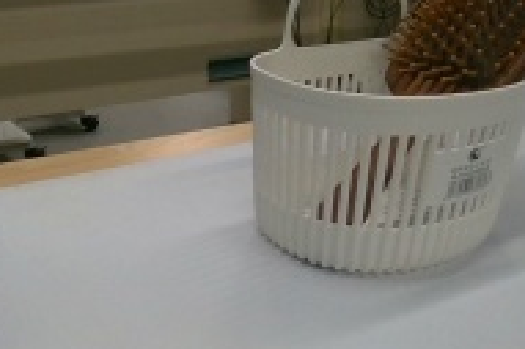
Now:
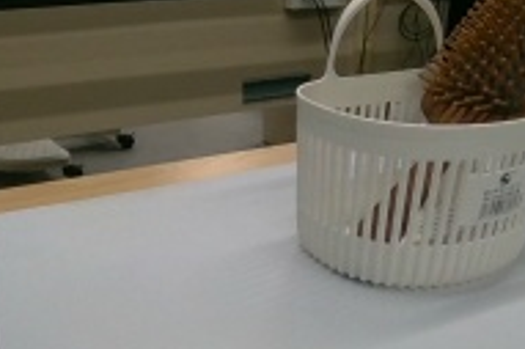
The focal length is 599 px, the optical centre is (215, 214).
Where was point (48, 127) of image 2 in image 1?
[7, 109]
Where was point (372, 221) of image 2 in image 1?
[333, 202]
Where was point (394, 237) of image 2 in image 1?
[357, 219]
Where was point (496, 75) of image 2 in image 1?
[464, 43]
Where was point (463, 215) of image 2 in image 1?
[429, 195]
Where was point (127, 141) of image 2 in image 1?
[92, 123]
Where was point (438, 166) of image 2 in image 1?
[403, 142]
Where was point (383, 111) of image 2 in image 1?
[345, 83]
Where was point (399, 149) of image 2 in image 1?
[362, 124]
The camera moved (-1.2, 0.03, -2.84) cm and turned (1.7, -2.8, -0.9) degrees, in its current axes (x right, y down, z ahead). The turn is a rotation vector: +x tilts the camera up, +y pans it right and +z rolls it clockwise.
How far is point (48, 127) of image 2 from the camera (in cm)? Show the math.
Same point in image 1: (7, 109)
Lens distortion: small
With the camera's turn undone = (7, 109) rotated by (-1.7, 2.8, 0.9) degrees = (42, 126)
Disparity in x = 42 - 48 = -6 px, too small to triangulate
Depth ≈ 147.0 cm
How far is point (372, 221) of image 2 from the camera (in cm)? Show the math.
Same point in image 1: (333, 202)
Lens distortion: small
With the camera's turn undone = (333, 202) rotated by (-1.7, 2.8, 0.9) degrees = (364, 222)
Disparity in x = 364 - 372 = -8 px, too small to triangulate
Depth ≈ 33.0 cm
